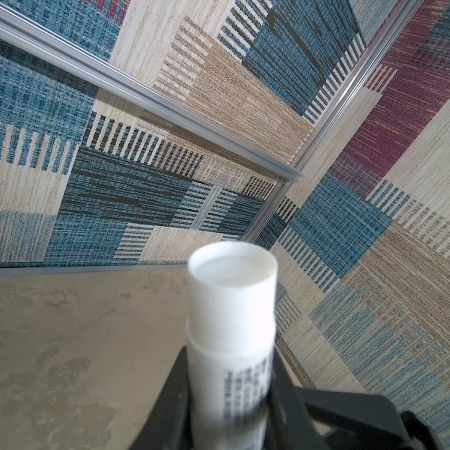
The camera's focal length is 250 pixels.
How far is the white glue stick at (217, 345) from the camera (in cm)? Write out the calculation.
Actual size ~ 2.3 cm
Edge pixels: (187, 345), (273, 346)
Apparent size = sqrt((273 - 187)**2 + (346 - 345)**2) = 86 px
Depth = focal length * actual size / apparent size = 250 * 2.3 / 86 = 6.7 cm
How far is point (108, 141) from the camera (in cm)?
45.7
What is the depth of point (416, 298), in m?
0.558
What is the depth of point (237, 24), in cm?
44.5
